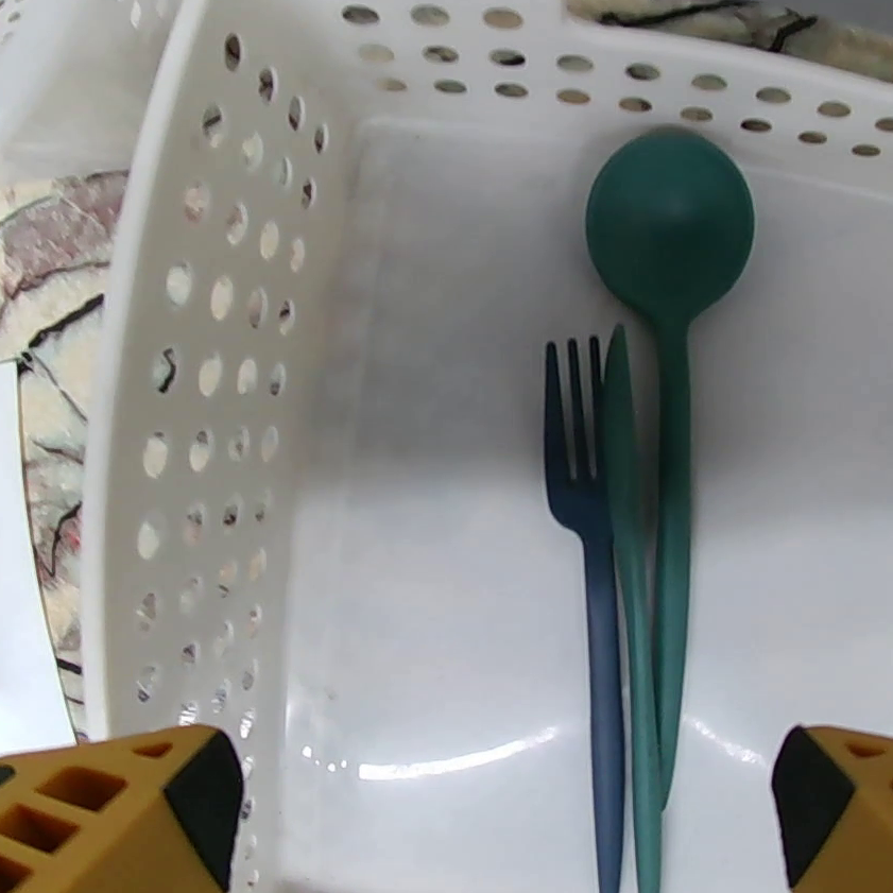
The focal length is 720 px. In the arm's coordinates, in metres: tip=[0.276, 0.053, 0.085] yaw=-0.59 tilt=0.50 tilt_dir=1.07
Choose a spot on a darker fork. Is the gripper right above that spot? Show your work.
Darker fork: pixel (578, 501)
Going straight down, the gripper lands at: (541, 566)
Gap right in the image ≈ 0.009 m
Gap up in the image ≈ 0.018 m
Image right, in the arm's axes = (cos(yaw), sin(yaw)) = (cos(-0.59), sin(-0.59)) = (0.831, -0.556)
Image up, in the arm's axes = (-sin(yaw), cos(yaw)) = (0.556, 0.831)
Move = gap right × image right + gap up × image up = 0.009 × (0.831, -0.556) + 0.018 × (0.556, 0.831) = (0.017, 0.010) m
Goal = tip + move = (0.276, 0.053) + (0.017, 0.010) = (0.293, 0.063) m
Length of the move = √(0.017² + 0.010²) = 0.01972 m
Lined up (within 0.02 m)? 0.01972 < 0.02, so yes
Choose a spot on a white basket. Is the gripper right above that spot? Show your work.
White basket: pixel (328, 562)
Going straight down, the gripper lands at: (541, 566)
Gap right in the image ≈ -0.057 m
Gap up in the image ≈ -0.001 m
Image right, in the arm's axes = (cos(yaw), sin(yaw)) = (cos(-0.59), sin(-0.59)) = (0.831, -0.556)
Image up, in the arm's axes = (-sin(yaw), cos(yaw)) = (0.556, 0.831)
Move = gap right × image right + gap up × image up = -0.057 × (0.831, -0.556) + (-0.001) × (0.556, 0.831) = (-0.048, 0.031) m
Goal = tip + move = (0.276, 0.053) + (-0.048, 0.031) = (0.228, 0.084) m
Length of the move = √((-0.048)² + 0.031²) = 0.057 m
Lined up (within 0.02 m)? 0.057 ≥ 0.02, so no
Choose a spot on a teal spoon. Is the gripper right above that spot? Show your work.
Teal spoon: pixel (668, 215)
Going straight down, the gripper lands at: (541, 566)
Gap right in the image ≈ 0.031 m
Gap up in the image ≈ 0.085 m
Image right, in the arm's axes = (cos(yaw), sin(yaw)) = (cos(-0.59), sin(-0.59)) = (0.831, -0.556)
Image up, in the arm's axes = (-sin(yaw), cos(yaw)) = (0.556, 0.831)
Move = gap right × image right + gap up × image up = 0.031 × (0.831, -0.556) + 0.085 × (0.556, 0.831) = (0.073, 0.053) m
Goal = tip + move = (0.276, 0.053) + (0.073, 0.053) = (0.349, 0.106) m
Length of the move = √(0.073² + 0.053²) = 0.090 m
Lined up (within 0.02 m)? 0.090 ≥ 0.02, so no
